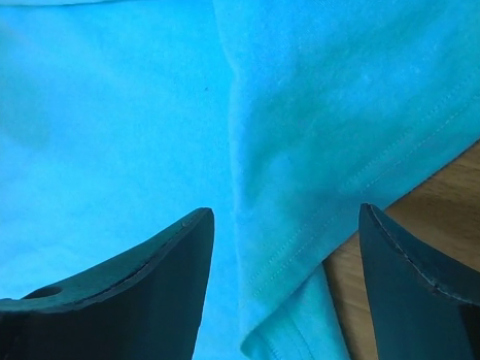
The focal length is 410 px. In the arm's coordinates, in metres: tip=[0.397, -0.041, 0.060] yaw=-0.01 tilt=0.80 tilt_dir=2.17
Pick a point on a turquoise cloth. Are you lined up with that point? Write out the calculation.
Turquoise cloth: pixel (278, 70)
Spot straight below the gripper: (325, 192)
Gap right in the image ≈ -0.019 m
Gap up in the image ≈ 0.052 m
Image right, in the arm's axes = (cos(yaw), sin(yaw)) = (cos(-0.01), sin(-0.01)) = (1.000, -0.010)
Image up, in the arm's axes = (-sin(yaw), cos(yaw)) = (0.010, 1.000)
Move = gap right · image right + gap up · image up = -0.019 · (1.000, -0.010) + 0.052 · (0.010, 1.000) = (-0.018, 0.052) m
Target = tip + move = (0.397, -0.041) + (-0.018, 0.052) = (0.379, 0.011) m
Length of the move = √((-0.018)² + 0.052²) = 0.055 m
Lined up (within 0.02 m)? 0.055 ≥ 0.02, so no
